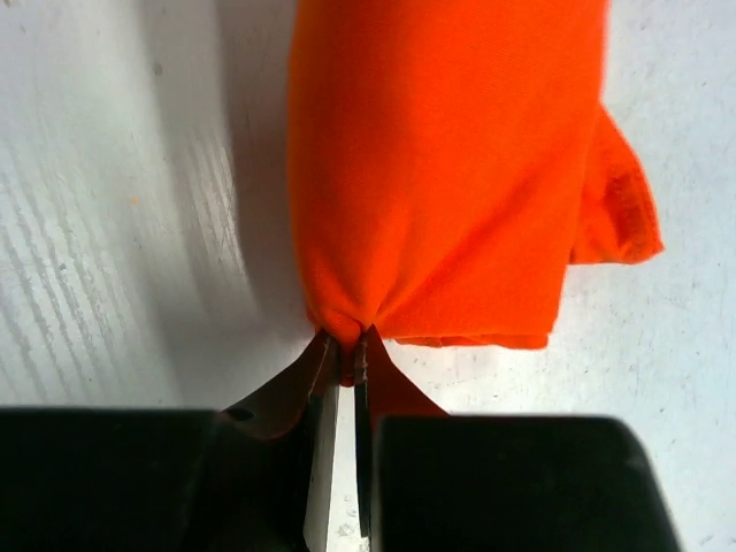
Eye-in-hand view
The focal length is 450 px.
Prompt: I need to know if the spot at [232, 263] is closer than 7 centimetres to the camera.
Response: no

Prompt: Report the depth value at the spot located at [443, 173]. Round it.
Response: 14 centimetres

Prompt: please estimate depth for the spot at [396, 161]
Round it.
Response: 14 centimetres

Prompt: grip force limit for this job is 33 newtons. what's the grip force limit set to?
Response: it's set to 33 newtons.

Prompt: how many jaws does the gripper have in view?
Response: there are two jaws in view.

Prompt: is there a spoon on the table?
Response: no, there isn't one.

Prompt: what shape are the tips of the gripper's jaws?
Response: they taper to narrow points.

